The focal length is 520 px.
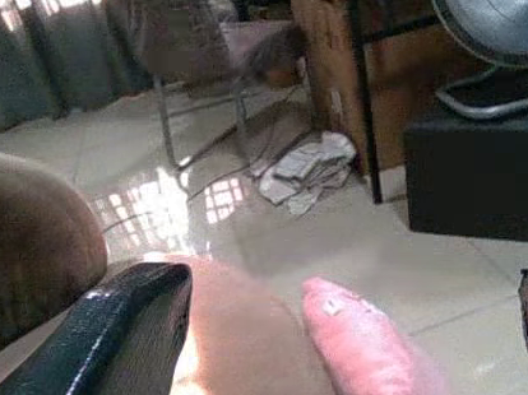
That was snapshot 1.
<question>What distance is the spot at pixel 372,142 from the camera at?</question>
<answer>54.1 in.</answer>
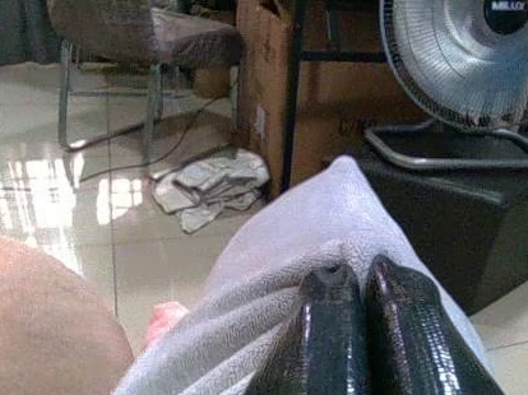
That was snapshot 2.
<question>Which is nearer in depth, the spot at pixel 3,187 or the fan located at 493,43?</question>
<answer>The fan located at 493,43.</answer>
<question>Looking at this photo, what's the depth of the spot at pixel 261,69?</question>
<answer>58.3 in.</answer>
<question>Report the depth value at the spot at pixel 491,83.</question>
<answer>38.8 in.</answer>
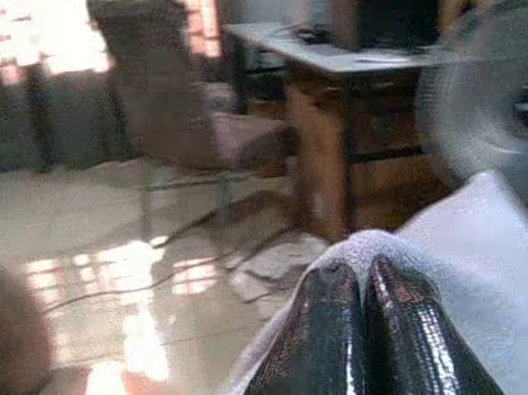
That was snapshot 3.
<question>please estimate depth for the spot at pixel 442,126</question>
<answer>40.9 in.</answer>
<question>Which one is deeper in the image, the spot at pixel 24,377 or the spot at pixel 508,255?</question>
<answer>The spot at pixel 24,377.</answer>
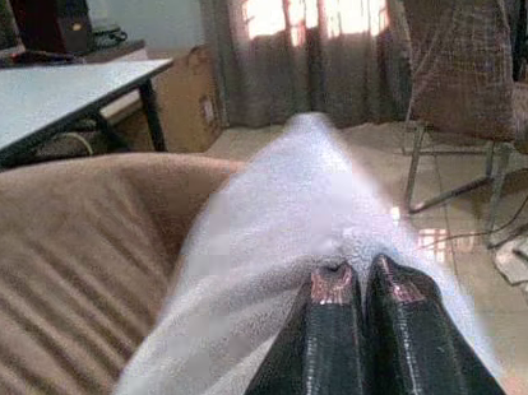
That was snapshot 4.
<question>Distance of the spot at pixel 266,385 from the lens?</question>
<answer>2.6 in.</answer>
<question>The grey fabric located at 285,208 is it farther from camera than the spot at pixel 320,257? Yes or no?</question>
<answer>Yes.</answer>
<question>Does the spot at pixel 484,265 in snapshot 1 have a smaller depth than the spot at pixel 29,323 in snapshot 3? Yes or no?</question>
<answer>No.</answer>
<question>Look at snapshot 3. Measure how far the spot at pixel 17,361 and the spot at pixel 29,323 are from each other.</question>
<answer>2.1 in.</answer>
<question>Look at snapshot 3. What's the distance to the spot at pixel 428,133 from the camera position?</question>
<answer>41.6 in.</answer>
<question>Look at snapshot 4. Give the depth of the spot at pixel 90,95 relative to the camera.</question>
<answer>40.4 in.</answer>
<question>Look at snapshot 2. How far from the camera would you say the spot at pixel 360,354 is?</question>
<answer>2.6 in.</answer>
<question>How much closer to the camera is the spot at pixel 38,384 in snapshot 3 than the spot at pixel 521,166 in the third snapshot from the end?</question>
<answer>10.3 in.</answer>
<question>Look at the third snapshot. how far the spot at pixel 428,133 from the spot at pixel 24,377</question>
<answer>32.8 in.</answer>
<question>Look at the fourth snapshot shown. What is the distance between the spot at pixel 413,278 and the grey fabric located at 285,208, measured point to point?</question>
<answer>2.5 in.</answer>
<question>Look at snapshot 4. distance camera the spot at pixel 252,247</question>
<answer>5.5 in.</answer>
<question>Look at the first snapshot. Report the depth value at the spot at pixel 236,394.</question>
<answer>21.4 in.</answer>
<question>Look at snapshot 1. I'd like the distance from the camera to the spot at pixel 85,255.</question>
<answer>31.6 in.</answer>
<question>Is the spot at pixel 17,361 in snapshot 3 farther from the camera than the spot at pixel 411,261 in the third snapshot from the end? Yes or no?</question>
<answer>Yes.</answer>
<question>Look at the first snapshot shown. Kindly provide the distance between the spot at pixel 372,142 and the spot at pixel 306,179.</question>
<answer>9.7 in.</answer>
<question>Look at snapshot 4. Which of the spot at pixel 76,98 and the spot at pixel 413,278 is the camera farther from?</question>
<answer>The spot at pixel 76,98.</answer>
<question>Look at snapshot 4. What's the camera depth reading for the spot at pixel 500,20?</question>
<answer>50.0 in.</answer>
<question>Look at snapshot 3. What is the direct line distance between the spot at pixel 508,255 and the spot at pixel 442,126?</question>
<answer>38.1 in.</answer>
